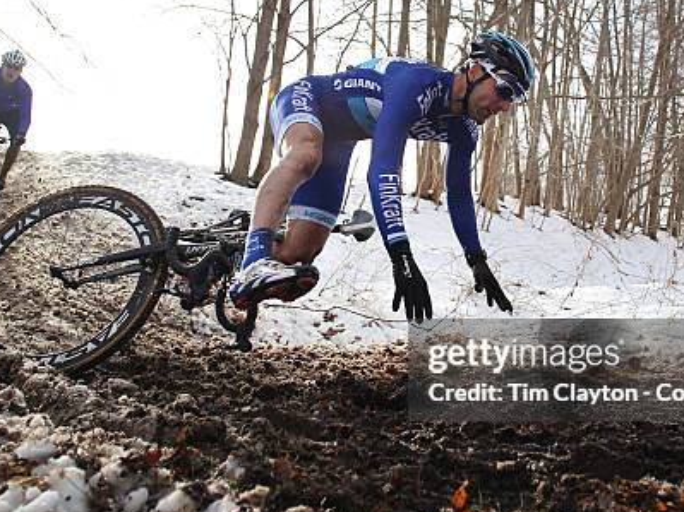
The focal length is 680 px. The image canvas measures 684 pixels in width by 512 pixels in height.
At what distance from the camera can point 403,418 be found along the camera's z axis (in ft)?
9.67

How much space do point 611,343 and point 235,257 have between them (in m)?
2.59

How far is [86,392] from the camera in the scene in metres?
2.66

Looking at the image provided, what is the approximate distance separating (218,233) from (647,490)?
2291 mm

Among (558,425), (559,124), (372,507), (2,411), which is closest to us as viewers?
(372,507)

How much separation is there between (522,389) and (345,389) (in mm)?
911

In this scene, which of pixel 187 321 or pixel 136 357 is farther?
pixel 187 321

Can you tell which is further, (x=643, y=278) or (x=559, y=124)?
(x=559, y=124)

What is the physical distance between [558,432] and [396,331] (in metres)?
3.16

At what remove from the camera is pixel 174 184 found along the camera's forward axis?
1085cm

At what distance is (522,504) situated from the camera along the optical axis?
2.03 metres

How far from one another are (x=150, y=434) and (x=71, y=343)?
161 centimetres

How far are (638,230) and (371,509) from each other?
21.7 m

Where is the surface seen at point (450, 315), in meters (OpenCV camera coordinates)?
(0.96, 0.54, 6.12)

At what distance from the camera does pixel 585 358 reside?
13.6 ft

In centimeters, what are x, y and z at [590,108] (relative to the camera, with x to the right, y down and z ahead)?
(653, -388, 1821)

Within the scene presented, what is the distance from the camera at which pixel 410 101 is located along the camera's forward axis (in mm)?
3189

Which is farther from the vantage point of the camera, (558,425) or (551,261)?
(551,261)

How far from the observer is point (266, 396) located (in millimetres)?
3205

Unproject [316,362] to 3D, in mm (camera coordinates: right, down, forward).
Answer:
(-161, 655, 4199)

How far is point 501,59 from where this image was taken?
11.0 feet

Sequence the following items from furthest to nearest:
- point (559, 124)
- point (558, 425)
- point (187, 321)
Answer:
point (559, 124) → point (187, 321) → point (558, 425)

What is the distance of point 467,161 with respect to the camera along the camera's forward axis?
367 cm
